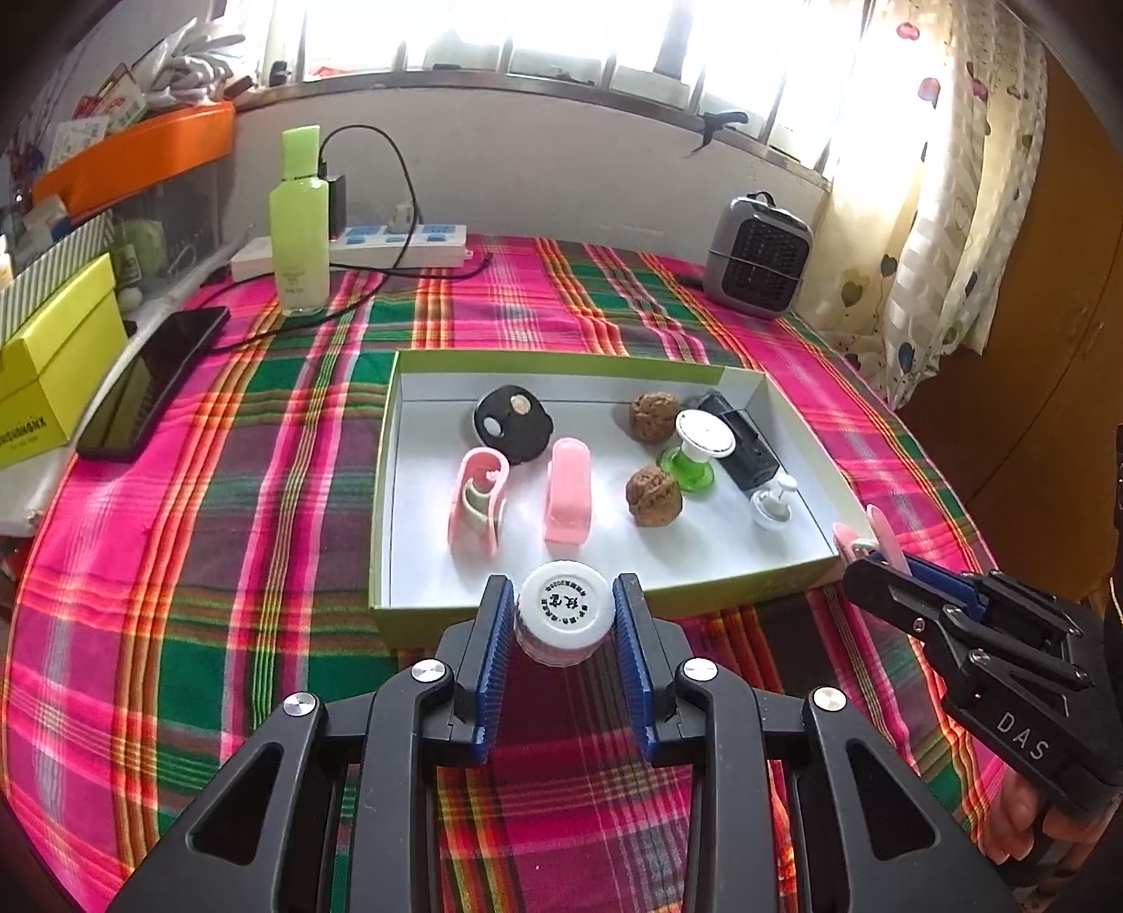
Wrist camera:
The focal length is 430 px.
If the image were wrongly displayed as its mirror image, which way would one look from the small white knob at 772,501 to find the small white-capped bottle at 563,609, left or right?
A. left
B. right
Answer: B
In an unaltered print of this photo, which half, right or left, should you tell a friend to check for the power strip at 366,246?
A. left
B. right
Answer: A
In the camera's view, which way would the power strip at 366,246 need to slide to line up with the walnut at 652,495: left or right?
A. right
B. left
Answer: A
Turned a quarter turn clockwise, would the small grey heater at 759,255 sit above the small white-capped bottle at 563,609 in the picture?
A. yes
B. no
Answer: B
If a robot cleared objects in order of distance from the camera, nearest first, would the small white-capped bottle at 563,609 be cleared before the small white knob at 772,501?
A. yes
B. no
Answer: A
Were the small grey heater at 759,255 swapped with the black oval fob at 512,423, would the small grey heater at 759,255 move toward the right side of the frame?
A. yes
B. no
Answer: B
